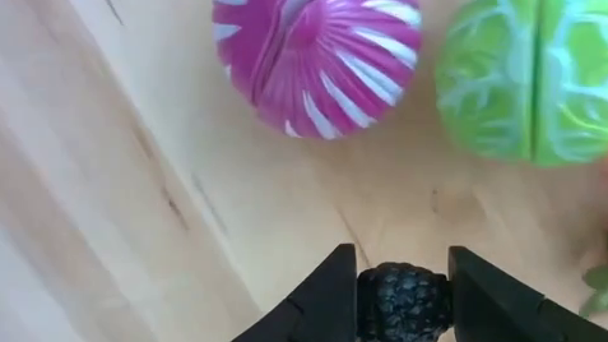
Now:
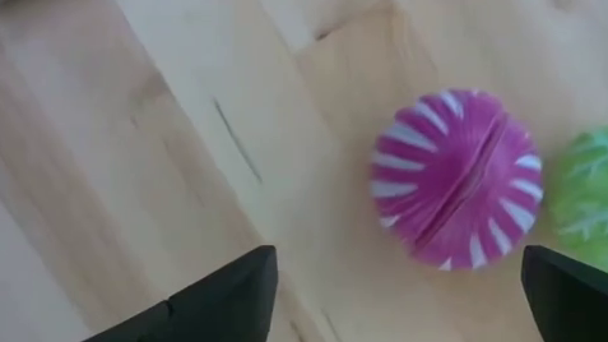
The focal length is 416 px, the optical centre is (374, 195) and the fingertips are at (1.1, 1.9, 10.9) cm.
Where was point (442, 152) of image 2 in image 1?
out of view
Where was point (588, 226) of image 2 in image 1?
[458, 98]
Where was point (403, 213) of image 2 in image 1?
[237, 62]
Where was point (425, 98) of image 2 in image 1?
out of view
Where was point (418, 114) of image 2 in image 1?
out of view
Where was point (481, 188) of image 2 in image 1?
[299, 29]
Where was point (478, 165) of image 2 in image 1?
[304, 1]
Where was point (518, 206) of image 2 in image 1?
[363, 61]
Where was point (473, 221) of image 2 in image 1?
[301, 72]
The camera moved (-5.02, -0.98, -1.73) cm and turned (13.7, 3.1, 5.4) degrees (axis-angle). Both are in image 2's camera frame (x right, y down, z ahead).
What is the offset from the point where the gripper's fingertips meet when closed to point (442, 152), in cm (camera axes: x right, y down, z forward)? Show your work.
Match in image 1: out of view, so can't triangulate
Estimated depth ≈ 11.5 cm
Right of the camera = (x - centre x) * depth / focal length = (442 - 374) * 11.5 / 416 = 1.9 cm
Down from the camera = (y - centre y) * depth / focal length = (152 - 195) * 11.5 / 416 = -1.2 cm
Offset = (right, down, depth) - fingertips = (1.9, -1.2, 11.5) - (1.1, 1.9, 10.9) = (0.8, -3.1, 0.6) cm
Between the fingers? no
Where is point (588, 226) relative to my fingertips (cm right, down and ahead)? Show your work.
Match in image 1: (458, 98)
Lens distortion: small
With the camera's turn undone = (458, 98) rotated by (-13.7, -3.1, -5.4) degrees = (428, 193)
Shift in x = 428 - 588 = -160 px
Pixels from centre = 428 - 374 = 54 px
Depth = (focal length * move right - pixels from centre * move ahead) / shift = (416 * (-5.02) - 54 * (-1.73)) / (-160) = (-2088.32 - (-93.42)) / (-160) = -1994.9 / (-160) = 12.5 cm
Right of the camera = (x - centre x) * depth / focal length = (588 - 374) * 12.5 / 416 = 6.4 cm
Down from the camera = (y - centre y) * depth / focal length = (226 - 195) * 12.5 / 416 = 0.9 cm
Offset = (right, down, depth) - fingertips = (6.4, 0.9, 12.5) - (1.1, 1.9, 10.9) = (5.3, -1.0, 1.6) cm
Between the fingers? no
